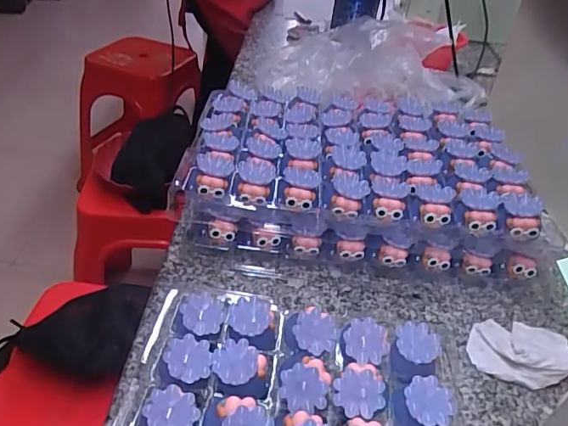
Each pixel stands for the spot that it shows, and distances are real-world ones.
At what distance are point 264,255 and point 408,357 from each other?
191mm

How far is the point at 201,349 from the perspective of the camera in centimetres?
38.9

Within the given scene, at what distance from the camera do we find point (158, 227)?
1.043m

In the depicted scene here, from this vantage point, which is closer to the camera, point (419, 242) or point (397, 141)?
point (419, 242)

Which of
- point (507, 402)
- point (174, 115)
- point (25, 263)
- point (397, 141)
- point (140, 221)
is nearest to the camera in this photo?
point (507, 402)

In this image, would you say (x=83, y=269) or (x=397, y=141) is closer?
(x=397, y=141)

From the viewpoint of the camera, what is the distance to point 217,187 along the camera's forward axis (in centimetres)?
50.6

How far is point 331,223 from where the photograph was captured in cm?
52.4

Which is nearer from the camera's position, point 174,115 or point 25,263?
point 174,115

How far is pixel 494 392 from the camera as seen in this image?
1.487 ft

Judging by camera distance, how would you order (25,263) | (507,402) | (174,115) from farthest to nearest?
(25,263) → (174,115) → (507,402)

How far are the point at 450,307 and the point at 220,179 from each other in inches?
11.15

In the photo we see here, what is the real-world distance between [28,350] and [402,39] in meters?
0.821

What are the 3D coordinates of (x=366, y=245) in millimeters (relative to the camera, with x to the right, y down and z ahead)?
(90, 36, 538)

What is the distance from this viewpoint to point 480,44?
1641mm

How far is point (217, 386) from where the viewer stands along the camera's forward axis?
382mm

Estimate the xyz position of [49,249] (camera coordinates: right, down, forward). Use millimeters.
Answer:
(-879, 138, 1824)

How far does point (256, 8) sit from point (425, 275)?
1557 mm

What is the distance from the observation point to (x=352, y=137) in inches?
24.18

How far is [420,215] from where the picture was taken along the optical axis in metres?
0.525

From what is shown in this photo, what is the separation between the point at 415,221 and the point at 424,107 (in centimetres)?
25.2

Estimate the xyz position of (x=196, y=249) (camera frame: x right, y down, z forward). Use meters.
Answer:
(-0.096, 0.041, 0.538)

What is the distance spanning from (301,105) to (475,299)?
1.092ft
